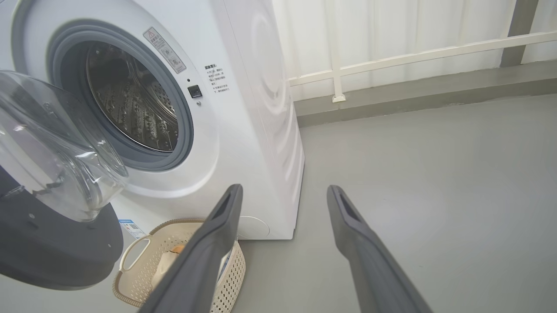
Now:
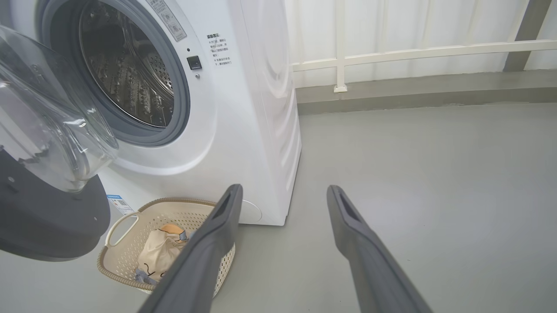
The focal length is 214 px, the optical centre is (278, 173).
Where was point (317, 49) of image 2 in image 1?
[313, 62]
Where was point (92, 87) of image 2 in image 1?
[101, 119]
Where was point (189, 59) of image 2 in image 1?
[189, 88]
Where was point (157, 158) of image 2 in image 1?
[165, 181]
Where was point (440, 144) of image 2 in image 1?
[443, 145]
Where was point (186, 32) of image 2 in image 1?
[186, 65]
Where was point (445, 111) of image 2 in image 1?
[445, 112]
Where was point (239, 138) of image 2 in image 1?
[242, 158]
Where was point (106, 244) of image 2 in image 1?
[120, 269]
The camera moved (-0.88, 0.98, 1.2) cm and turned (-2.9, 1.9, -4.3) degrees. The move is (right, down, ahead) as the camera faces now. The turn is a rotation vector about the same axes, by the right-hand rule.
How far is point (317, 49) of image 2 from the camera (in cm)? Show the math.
In image 1: (313, 62)
Lens distortion: small
Without the rotation = (313, 62) rotated by (2.9, -1.9, 4.3) degrees = (315, 51)
Parallax in x = 315 − 317 = -2 px, too small to triangulate
Depth ≈ 117.1 cm
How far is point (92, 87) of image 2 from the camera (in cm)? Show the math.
In image 1: (101, 119)
Lens distortion: small
Without the rotation = (101, 119) rotated by (2.9, -1.9, 4.3) degrees = (91, 92)
Parallax in y = 92 − 87 = 5 px, too small to triangulate
Depth ≈ 52.4 cm
